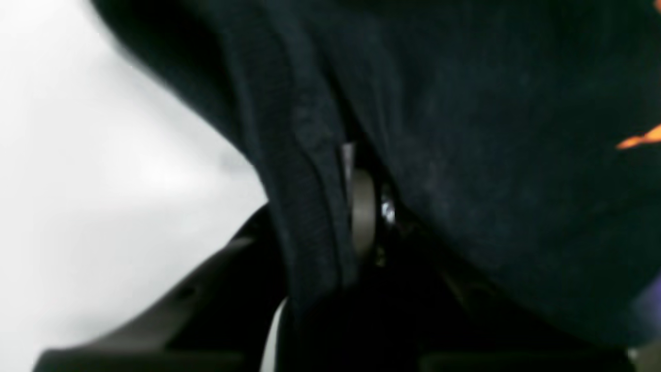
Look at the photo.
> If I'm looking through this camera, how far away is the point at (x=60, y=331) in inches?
7.0
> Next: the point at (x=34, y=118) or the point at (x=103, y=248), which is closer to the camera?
point at (x=34, y=118)
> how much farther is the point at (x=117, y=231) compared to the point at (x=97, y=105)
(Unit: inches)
0.8
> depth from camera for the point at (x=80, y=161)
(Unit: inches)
5.6
